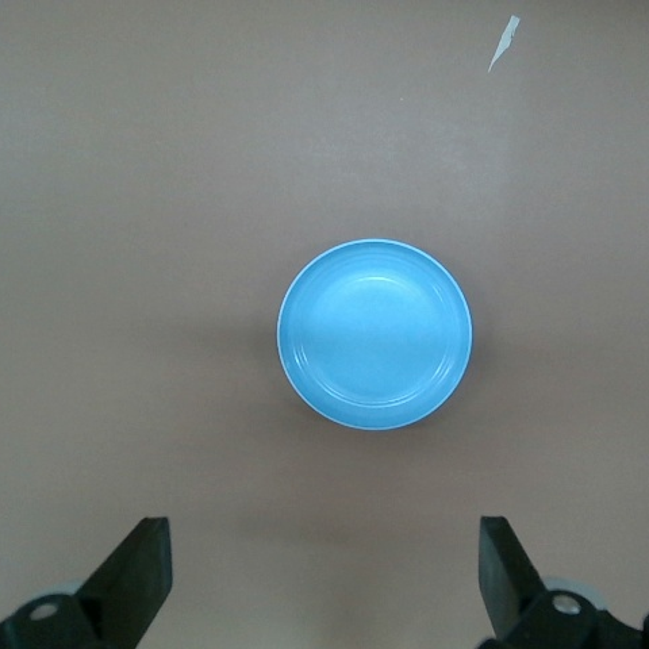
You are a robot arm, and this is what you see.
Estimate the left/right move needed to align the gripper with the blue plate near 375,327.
1.0 in to the right
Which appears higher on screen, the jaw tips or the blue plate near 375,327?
the blue plate near 375,327
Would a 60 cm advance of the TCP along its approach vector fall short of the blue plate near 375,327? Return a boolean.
false
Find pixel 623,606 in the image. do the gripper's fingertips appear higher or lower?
higher
